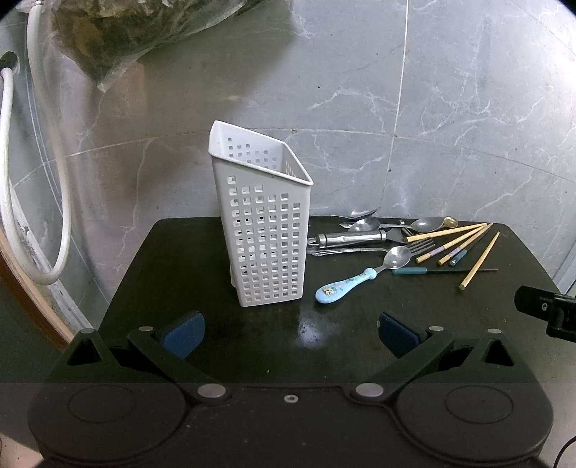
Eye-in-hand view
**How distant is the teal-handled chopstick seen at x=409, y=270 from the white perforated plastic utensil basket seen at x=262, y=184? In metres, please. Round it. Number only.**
0.22

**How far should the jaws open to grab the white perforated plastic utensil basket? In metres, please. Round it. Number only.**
0.07

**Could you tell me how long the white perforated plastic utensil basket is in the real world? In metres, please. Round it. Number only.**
0.18

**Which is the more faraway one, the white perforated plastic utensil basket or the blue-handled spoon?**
blue-handled spoon

